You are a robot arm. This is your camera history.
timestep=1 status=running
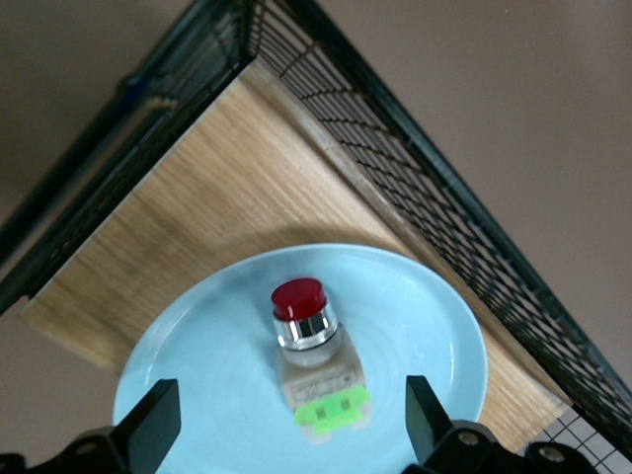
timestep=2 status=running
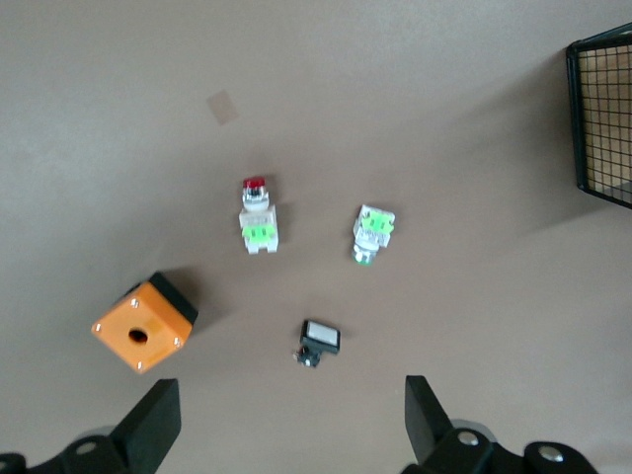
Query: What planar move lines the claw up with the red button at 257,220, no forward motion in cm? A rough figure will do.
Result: left: 6 cm; up: 6 cm
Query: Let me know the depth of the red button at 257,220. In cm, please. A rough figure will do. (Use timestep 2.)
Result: 41 cm
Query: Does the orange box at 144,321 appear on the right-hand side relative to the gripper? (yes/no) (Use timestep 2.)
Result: no
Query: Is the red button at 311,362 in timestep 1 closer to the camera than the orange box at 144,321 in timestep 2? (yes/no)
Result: yes
